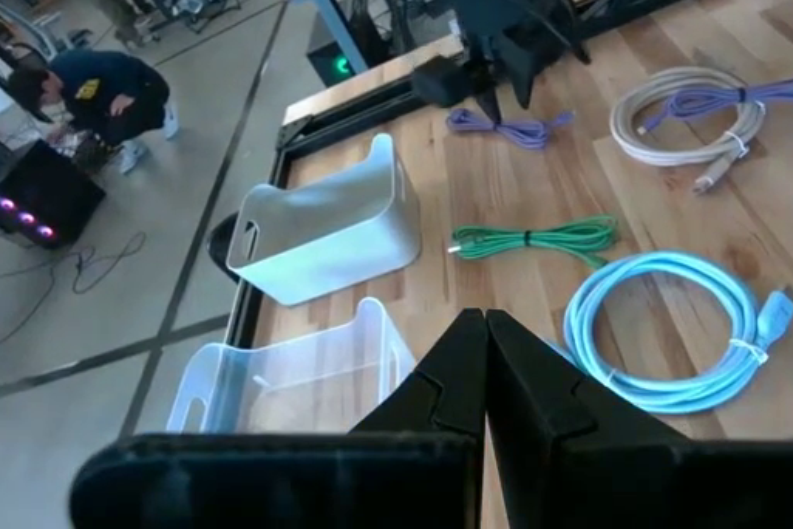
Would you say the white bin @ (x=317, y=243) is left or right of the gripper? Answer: left
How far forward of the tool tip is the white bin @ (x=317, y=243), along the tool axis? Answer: approx. 35.9 centimeters
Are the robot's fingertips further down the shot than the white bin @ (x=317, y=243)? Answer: yes
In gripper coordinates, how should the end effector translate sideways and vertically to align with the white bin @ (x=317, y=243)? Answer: 13.2 centimeters to the left and 9.9 centimeters down
